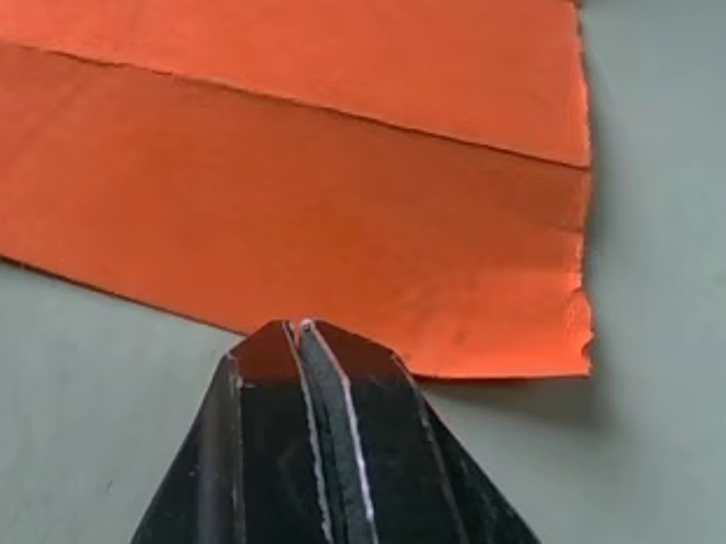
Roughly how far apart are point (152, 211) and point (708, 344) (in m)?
0.08

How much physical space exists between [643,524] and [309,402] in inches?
2.38

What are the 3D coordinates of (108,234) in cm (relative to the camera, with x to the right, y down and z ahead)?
(-2.8, -0.4, 9.8)

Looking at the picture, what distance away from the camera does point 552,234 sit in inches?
5.05

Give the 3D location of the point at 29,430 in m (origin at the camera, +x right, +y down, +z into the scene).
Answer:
(-0.034, 0.016, 0.090)

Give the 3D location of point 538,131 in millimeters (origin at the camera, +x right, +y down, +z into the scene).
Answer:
(24, -20, 137)

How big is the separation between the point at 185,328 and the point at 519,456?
0.04m

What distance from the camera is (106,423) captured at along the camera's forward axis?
0.09 metres

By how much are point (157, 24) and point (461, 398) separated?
0.06 m

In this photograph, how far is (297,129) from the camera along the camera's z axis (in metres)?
0.12

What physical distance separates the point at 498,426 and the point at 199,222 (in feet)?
0.15

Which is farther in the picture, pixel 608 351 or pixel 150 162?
pixel 608 351

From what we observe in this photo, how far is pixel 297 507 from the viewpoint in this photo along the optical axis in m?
0.06

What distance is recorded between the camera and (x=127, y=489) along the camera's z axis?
9.2 cm

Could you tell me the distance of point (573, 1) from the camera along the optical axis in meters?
0.16

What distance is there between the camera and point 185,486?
0.220ft

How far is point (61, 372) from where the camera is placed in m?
0.09

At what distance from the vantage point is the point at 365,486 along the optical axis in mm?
66

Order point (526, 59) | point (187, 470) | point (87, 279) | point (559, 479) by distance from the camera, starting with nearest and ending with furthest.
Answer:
point (187, 470) < point (87, 279) < point (559, 479) < point (526, 59)

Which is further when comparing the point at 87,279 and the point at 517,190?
the point at 517,190

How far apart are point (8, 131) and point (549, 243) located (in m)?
0.07

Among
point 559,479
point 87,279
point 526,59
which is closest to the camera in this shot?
point 87,279
